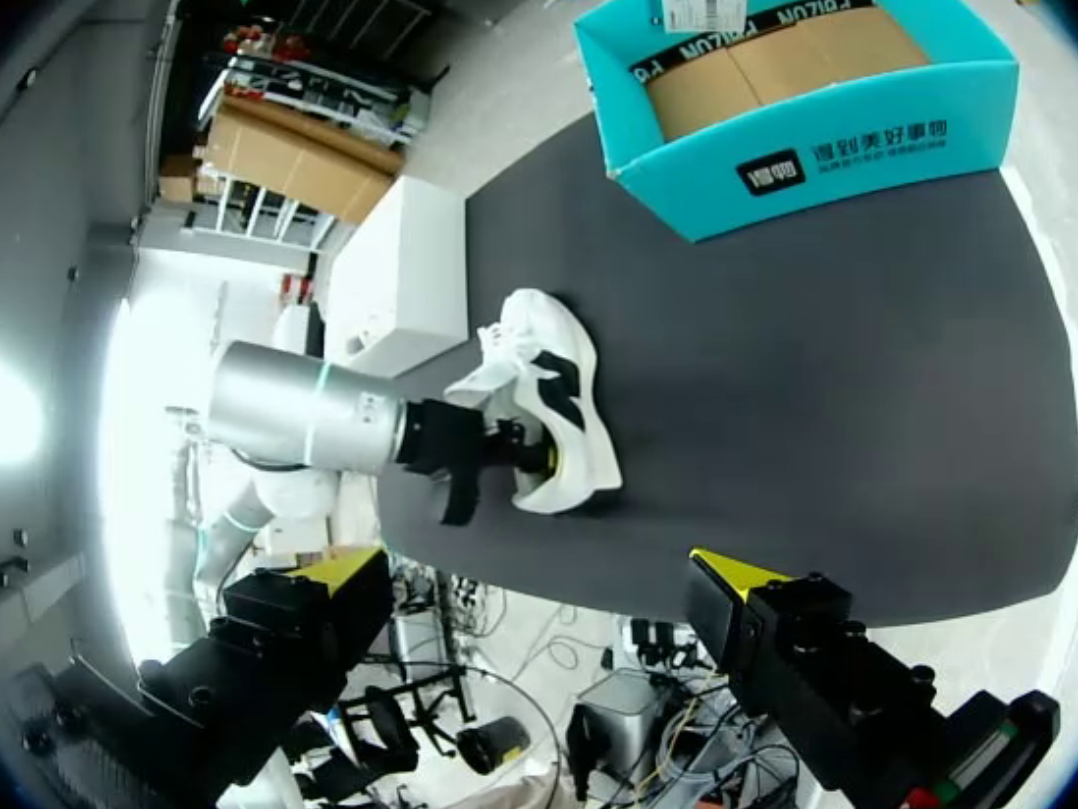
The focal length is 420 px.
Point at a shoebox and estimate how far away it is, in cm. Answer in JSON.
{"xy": [745, 122], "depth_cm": 22.2}
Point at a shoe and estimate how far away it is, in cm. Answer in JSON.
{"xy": [540, 360], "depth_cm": 47.0}
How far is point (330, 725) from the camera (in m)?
1.339
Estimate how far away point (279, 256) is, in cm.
435.0
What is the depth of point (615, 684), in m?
1.052
